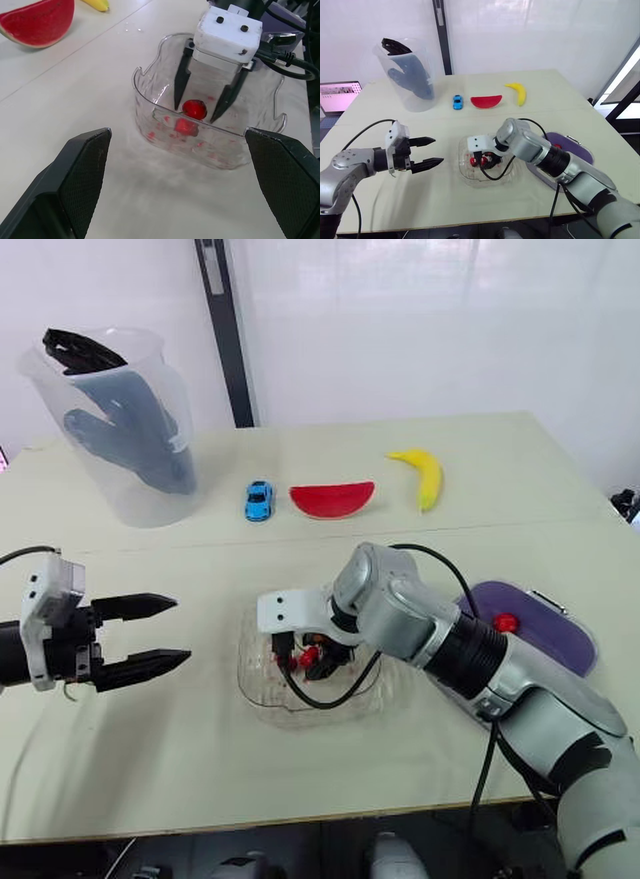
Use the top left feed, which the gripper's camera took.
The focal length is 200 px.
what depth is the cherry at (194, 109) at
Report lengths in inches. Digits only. 10
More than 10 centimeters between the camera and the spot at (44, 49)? yes
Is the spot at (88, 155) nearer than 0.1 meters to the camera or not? yes
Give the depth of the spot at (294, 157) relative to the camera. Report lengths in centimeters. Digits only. 7
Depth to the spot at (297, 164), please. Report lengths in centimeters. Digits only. 6
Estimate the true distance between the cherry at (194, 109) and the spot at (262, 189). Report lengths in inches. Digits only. 7
